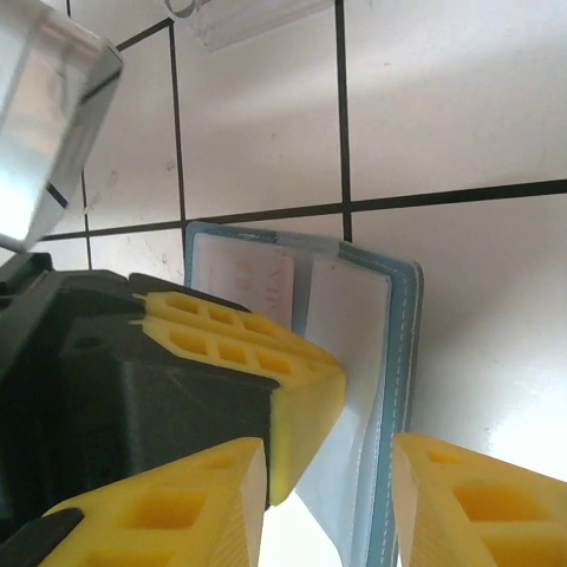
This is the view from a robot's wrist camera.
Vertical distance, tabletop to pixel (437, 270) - 0 in
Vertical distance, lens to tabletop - 6 in
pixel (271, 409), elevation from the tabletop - 3 in
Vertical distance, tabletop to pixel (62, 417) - 4 in
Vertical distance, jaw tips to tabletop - 3 in
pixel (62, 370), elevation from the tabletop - 4 in
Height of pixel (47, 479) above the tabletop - 4 in
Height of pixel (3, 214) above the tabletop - 5 in
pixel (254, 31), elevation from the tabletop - 0 in
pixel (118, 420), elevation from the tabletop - 4 in
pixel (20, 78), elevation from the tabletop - 5 in
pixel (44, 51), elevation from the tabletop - 4 in
